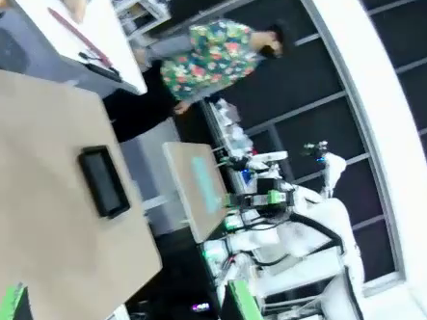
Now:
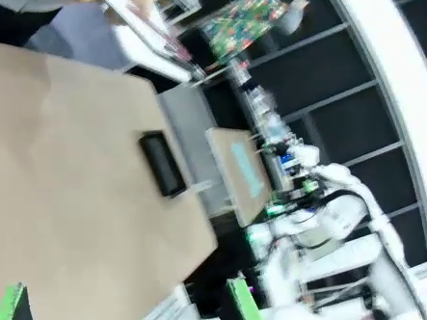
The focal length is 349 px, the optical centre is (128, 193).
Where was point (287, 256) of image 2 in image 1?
[246, 271]
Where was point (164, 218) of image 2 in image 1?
[101, 239]
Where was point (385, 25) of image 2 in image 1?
[356, 38]
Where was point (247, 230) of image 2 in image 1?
[202, 247]
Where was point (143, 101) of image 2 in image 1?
[85, 115]
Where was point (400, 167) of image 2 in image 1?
[366, 179]
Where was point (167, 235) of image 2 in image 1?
[104, 258]
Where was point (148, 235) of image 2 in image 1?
[81, 259]
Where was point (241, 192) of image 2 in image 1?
[197, 208]
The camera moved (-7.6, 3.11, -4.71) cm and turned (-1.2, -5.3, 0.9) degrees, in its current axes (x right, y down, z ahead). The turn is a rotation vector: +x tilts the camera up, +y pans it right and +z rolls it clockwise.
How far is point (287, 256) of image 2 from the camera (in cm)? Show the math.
Same point in image 1: (246, 271)
Lens distortion: too large to triangulate
Estimated depth ≈ 242.6 cm
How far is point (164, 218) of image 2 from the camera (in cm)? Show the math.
Same point in image 1: (101, 239)
Lens distortion: small
Corrected for the turn = (101, 239) rotated by (1.2, 5.3, -0.9) degrees = (134, 232)
Parallax in x = 134 - 164 = -30 px
Pixels from centre = 134 - 128 = 6 px
Depth = (focal length × move right - pixels from centre × move ahead) / parallax = (349 × (-7.6) - 6 × (-4.71)) / (-30) = (-2652.4 - (-28.26)) / (-30) = -2624.14 / (-30) = 87.5 cm
